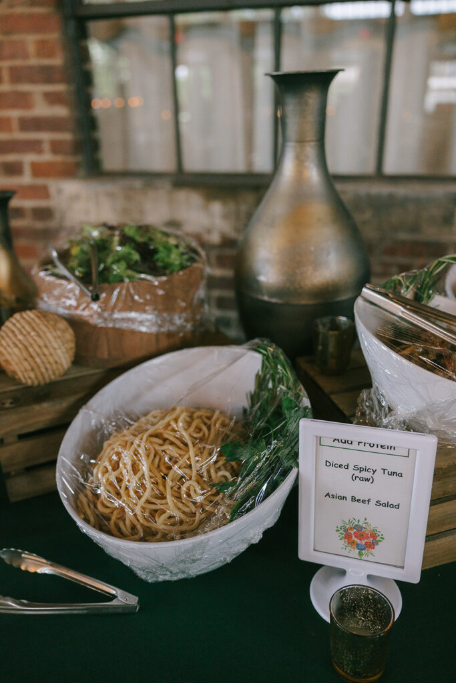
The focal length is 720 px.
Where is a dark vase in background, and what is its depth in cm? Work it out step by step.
Location: (298, 231)
Endpoints: (290, 358), (309, 73)
Apparent span = sqrt((309 - 290)**2 + (358 - 73)**2) = 286 px
Physical span ~ 42.1 cm
Depth = focal length * physical span / apparent span = 720 * 42.1 / 286 = 106.0 cm
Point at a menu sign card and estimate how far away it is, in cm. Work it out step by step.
Location: (364, 496)
Endpoints: (343, 424), (387, 575)
Apparent span = sqrt((387 - 343)**2 + (575 - 424)**2) = 157 px
Physical span ~ 17.0 cm
Depth = focal length * physical span / apparent span = 720 * 17.0 / 157 = 78.0 cm
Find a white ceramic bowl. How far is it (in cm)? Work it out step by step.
Location: (167, 391)
Endpoints: (163, 579), (173, 352)
Apparent span = sqrt((173 - 163)**2 + (579 - 352)**2) = 227 px
Physical span ~ 30.9 cm
Depth = focal length * physical span / apparent span = 720 * 30.9 / 227 = 98.0 cm
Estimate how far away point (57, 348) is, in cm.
97.8
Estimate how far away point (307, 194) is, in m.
1.049
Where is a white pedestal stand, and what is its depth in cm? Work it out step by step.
Location: (346, 578)
Endpoints: (310, 587), (398, 589)
Apparent span = sqrt((398 - 310)**2 + (589 - 587)**2) = 88 px
Physical span ~ 10.3 cm
Depth = focal length * physical span / apparent span = 720 * 10.3 / 88 = 84.3 cm
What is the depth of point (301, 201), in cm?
104.8
